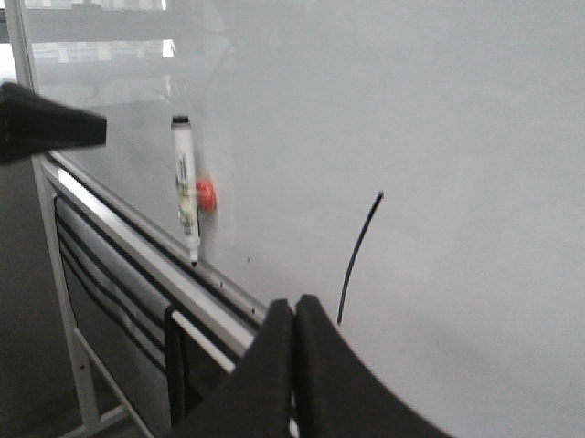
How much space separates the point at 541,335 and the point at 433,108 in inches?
4.51

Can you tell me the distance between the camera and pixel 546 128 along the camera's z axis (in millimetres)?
181

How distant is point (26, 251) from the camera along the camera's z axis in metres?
0.920

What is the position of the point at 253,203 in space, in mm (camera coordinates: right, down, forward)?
(-32, -4, 336)

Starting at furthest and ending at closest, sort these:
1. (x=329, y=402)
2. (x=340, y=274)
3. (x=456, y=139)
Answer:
(x=340, y=274) > (x=456, y=139) > (x=329, y=402)

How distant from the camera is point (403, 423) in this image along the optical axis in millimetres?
62

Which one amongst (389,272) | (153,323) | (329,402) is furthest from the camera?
(153,323)

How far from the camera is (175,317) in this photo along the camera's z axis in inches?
20.44

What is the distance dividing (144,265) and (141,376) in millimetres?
219

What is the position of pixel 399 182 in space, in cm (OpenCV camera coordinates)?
(5.5, -1.4, 23.8)

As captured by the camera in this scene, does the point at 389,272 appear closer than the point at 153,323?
Yes

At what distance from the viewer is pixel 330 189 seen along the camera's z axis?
0.275m

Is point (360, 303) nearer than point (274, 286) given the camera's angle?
Yes

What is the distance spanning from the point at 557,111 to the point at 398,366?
0.167 meters

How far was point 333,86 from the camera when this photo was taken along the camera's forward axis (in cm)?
25.5

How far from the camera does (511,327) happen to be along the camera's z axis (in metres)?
0.213

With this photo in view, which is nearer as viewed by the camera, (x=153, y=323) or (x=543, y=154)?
(x=543, y=154)

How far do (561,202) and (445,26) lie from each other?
3.57 inches

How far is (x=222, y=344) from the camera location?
0.451 metres

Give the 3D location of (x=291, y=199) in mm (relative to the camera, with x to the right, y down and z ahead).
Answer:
(-4, -7, 304)

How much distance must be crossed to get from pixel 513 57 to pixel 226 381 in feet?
0.568

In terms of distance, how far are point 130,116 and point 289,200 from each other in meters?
0.241

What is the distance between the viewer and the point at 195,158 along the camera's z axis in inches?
14.99
